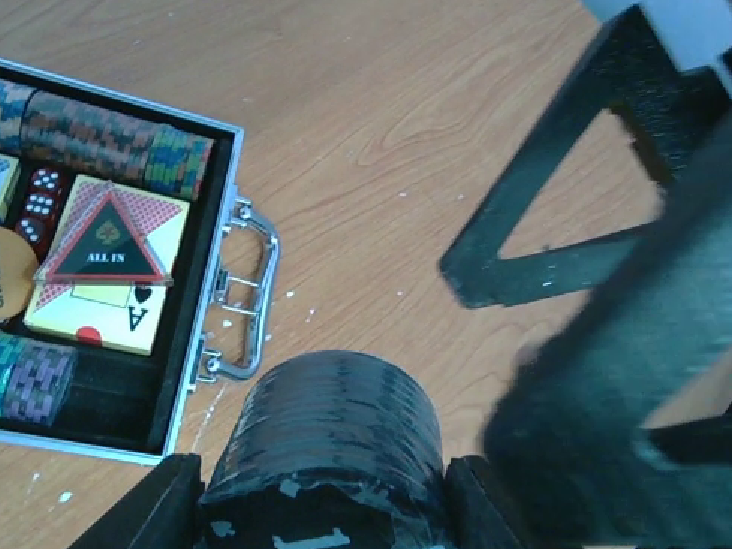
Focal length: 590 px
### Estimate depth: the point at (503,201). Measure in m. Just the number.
0.148

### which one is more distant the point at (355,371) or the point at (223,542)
point at (355,371)

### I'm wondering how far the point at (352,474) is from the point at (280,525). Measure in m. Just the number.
0.012

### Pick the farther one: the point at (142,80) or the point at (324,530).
point at (142,80)

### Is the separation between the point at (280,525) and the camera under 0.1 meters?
yes

